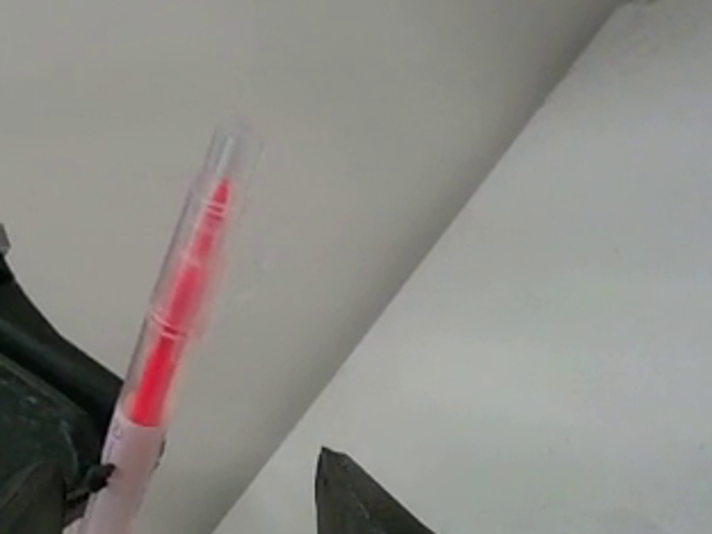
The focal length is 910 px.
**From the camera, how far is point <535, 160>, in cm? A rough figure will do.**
About 84 centimetres.

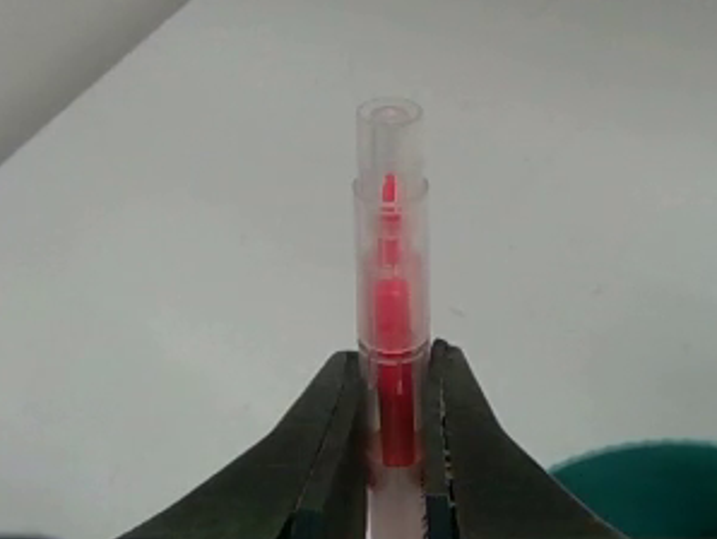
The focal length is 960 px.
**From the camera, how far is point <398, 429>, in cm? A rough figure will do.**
About 12 centimetres.

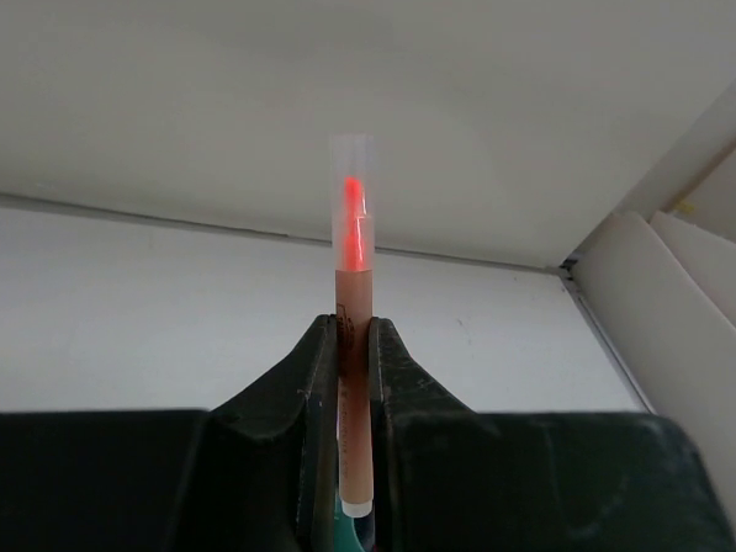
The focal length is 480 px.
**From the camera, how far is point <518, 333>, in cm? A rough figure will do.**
About 70 centimetres.

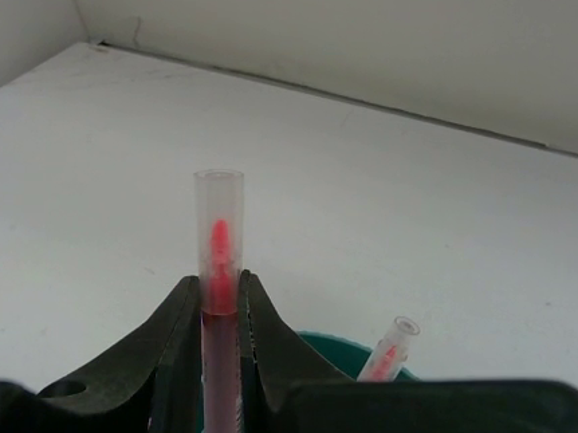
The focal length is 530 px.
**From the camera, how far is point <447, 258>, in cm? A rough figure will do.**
About 39 centimetres.

